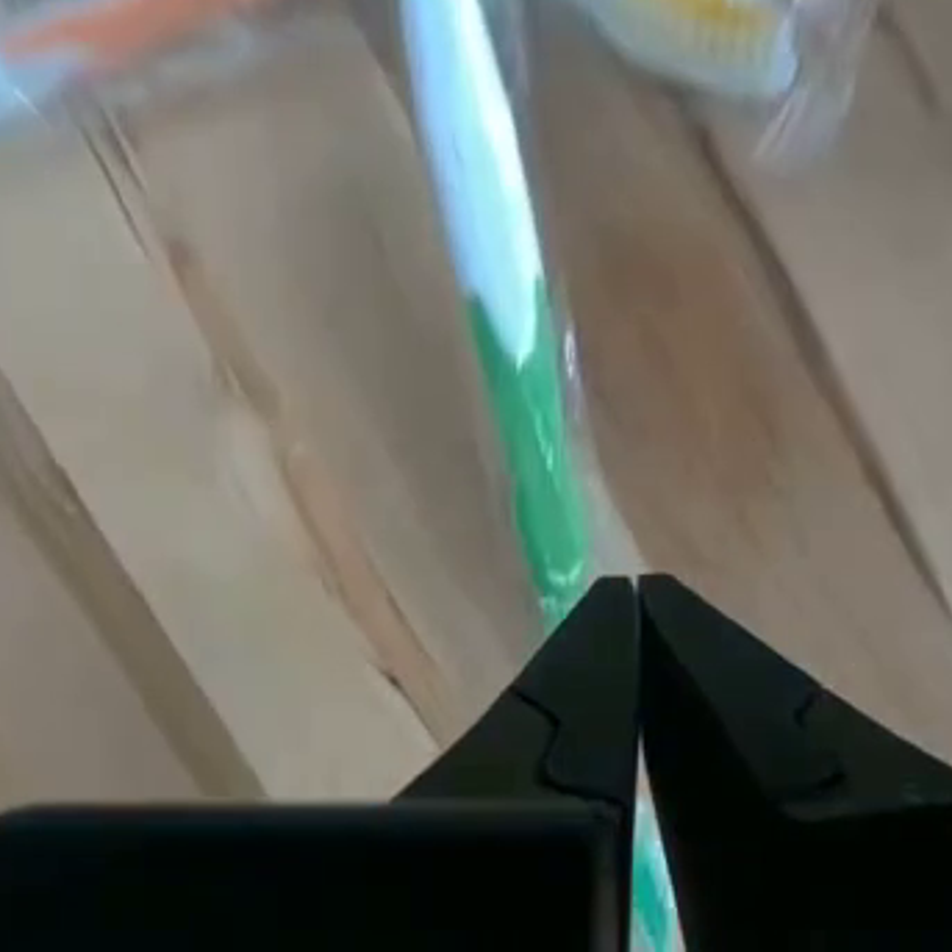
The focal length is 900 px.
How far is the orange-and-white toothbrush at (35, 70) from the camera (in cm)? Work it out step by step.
Physical size ~ 1.4 cm
Endpoints: (16, 19), (49, 104)
Size in pixels = sqrt((49 - 16)**2 + (104 - 19)**2) = 91 px
Distance from the camera = focal length * physical size / size in pixels = 900 * 1.4 / 91 = 13.8 cm
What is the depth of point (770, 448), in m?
0.152
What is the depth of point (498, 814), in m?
0.034
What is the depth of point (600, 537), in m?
0.157
